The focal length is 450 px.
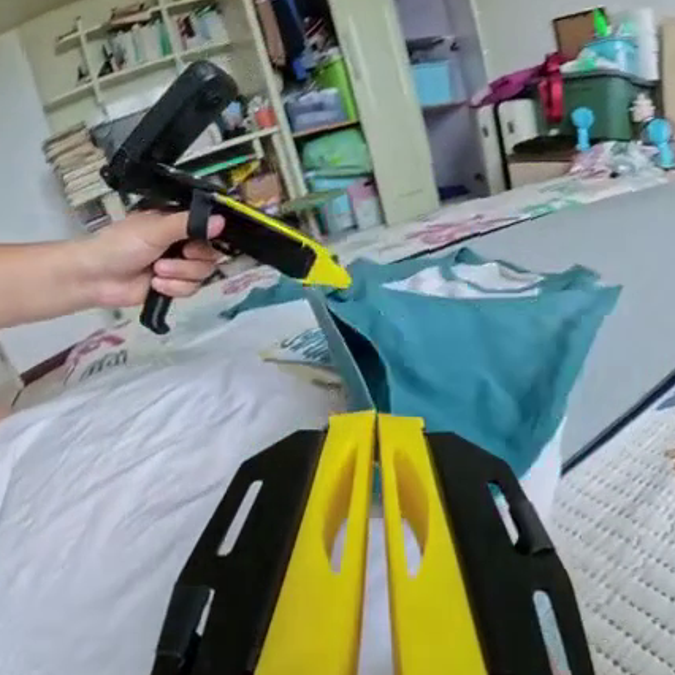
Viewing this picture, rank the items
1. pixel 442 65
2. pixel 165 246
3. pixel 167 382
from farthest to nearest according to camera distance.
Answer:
1. pixel 442 65
2. pixel 167 382
3. pixel 165 246

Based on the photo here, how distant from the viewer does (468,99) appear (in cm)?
358.6

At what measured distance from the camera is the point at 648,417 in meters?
0.307

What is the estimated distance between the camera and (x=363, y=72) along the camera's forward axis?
3180 mm

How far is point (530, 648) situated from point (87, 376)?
3.344 ft

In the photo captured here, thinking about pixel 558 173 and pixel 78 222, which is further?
pixel 78 222

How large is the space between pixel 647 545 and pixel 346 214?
3.644m

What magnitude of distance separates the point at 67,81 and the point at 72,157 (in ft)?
3.168

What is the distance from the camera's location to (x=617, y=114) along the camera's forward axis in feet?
6.735

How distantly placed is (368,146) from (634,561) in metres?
3.602

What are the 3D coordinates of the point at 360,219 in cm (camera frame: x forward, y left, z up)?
(370.4, -17.9, 98.7)

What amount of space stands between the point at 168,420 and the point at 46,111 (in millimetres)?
3948

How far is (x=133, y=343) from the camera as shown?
3.336 ft

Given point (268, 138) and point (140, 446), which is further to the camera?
point (268, 138)

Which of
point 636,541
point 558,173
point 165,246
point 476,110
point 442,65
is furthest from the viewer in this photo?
point 442,65

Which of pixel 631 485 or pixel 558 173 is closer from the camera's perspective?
pixel 631 485

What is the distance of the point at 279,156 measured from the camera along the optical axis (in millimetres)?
3281

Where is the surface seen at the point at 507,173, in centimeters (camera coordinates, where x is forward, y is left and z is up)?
(278.9, -109.8, 112.9)

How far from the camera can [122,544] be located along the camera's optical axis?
0.340 metres

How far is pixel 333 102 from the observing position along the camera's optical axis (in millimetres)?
3288

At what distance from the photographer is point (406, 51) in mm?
3247

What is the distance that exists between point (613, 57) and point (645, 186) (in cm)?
137.1

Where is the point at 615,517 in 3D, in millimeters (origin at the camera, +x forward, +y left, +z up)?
(239, -183, -112)
